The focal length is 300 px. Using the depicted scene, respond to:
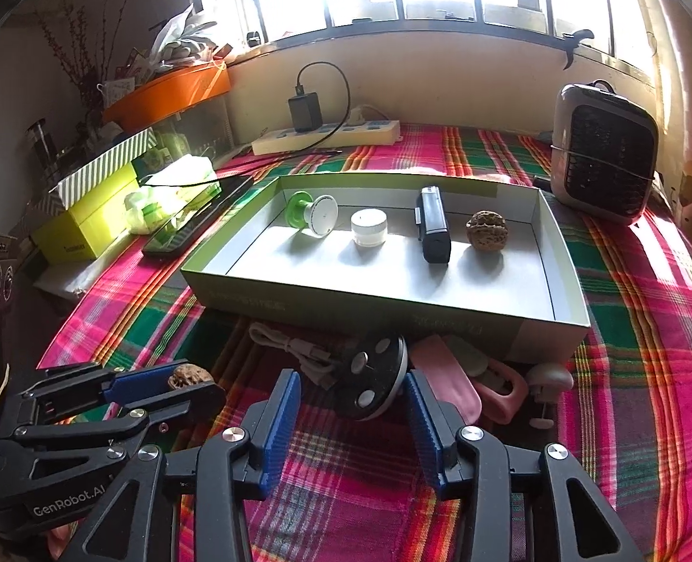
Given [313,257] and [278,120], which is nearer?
[313,257]

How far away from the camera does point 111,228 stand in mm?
347

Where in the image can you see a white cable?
[294,346]

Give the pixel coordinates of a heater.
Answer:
(602, 153)

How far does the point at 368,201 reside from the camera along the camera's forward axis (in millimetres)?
259

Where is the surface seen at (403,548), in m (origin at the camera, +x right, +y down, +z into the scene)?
(0.023, 0.105, 0.079)

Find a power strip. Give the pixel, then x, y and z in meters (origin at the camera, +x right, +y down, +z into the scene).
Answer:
[358, 136], at (0.018, -0.219, 0.412)

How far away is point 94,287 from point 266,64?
0.511 m

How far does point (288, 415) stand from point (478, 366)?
83 millimetres

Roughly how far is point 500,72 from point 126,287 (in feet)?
2.078

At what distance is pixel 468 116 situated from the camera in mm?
452

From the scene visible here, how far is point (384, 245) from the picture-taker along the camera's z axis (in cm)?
21.8

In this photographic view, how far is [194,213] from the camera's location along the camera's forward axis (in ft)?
1.179

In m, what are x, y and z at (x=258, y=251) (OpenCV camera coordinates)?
(-0.072, -0.025, 0.238)

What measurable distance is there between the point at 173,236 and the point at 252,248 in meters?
0.167

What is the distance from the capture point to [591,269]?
0.170 metres

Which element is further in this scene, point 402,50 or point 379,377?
point 402,50

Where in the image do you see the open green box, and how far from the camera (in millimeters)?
[376, 312], 139 millimeters

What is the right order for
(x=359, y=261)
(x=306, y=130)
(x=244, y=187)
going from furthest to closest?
(x=306, y=130), (x=244, y=187), (x=359, y=261)

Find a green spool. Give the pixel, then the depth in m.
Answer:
[311, 213], 0.220 m

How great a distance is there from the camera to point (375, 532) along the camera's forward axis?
0.283ft

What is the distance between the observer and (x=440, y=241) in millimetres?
182

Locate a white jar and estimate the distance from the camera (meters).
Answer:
[368,226], 0.208 meters
